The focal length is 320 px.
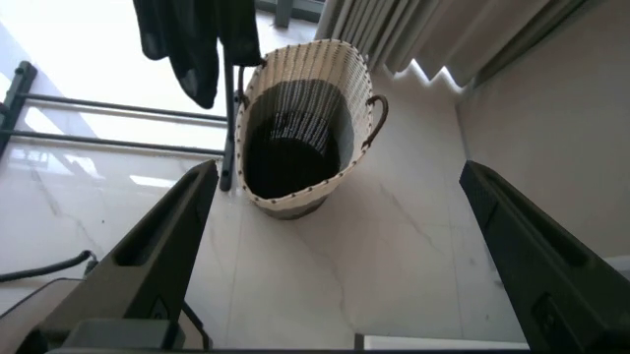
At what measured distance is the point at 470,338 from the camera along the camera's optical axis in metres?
1.10

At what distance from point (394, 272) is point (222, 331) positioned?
1.972 feet

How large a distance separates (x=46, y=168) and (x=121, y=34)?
58.7 cm

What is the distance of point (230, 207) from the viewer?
1.09 meters

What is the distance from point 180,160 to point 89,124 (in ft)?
1.11

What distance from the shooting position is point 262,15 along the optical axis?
1.42 metres

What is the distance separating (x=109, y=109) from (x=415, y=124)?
119.0cm

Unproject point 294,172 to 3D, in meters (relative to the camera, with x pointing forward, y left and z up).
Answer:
(1.139, 0.062, 0.014)

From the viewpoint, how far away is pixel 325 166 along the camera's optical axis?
1.17 meters

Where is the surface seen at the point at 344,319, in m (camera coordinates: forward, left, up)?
(1.048, -0.104, -0.469)

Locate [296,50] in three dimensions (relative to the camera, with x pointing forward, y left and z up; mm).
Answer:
(878, 43, 346)

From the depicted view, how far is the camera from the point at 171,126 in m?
1.15

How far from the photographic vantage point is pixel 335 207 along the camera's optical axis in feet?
3.84

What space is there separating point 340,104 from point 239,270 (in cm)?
62.2

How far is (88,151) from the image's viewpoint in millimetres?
1063

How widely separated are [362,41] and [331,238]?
75.3 centimetres

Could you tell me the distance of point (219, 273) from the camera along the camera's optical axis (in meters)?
1.01

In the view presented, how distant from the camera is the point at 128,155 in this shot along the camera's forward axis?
1085 mm
